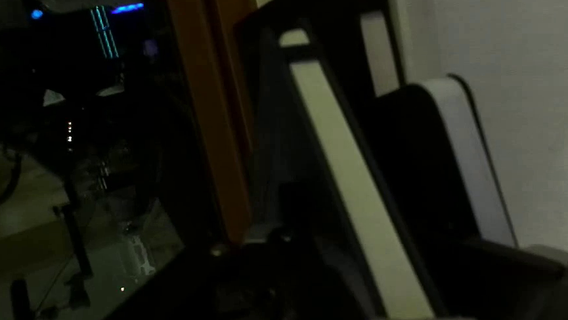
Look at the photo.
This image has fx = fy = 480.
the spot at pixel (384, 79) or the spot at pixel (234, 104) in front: The spot at pixel (384, 79).
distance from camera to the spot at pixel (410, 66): 7.8 inches.
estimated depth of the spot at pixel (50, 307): 39.0 inches.
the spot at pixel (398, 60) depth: 7.7 inches.
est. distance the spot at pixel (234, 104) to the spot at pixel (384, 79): 7.2 inches.
